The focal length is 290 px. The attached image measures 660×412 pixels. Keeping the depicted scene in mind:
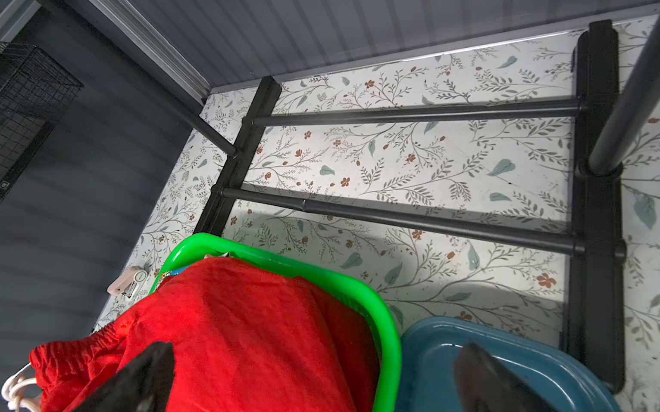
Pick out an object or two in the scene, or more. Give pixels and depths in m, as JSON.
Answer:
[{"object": "red shorts", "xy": [239, 343], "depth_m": 0.219}]

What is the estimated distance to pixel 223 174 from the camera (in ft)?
1.853

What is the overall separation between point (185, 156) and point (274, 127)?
0.280 metres

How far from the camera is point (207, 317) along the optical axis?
0.228 meters

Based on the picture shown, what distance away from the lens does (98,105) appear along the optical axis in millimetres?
642

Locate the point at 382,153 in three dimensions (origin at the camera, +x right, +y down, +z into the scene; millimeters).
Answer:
(82, -79, 465)

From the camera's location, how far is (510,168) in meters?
0.371

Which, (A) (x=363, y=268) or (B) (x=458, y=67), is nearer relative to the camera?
(A) (x=363, y=268)

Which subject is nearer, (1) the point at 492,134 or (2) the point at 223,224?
(1) the point at 492,134

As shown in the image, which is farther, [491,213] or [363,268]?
[363,268]

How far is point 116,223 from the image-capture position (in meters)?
0.701

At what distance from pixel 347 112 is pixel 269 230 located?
24.9 cm

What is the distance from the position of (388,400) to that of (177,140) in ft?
2.680

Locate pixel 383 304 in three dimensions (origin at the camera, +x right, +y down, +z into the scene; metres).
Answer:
(0.049, 0.086, 0.280)

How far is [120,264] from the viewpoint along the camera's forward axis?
72.0 centimetres

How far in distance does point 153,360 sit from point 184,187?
2.191ft

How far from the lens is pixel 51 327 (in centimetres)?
61.5

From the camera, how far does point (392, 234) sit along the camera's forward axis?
0.405 meters
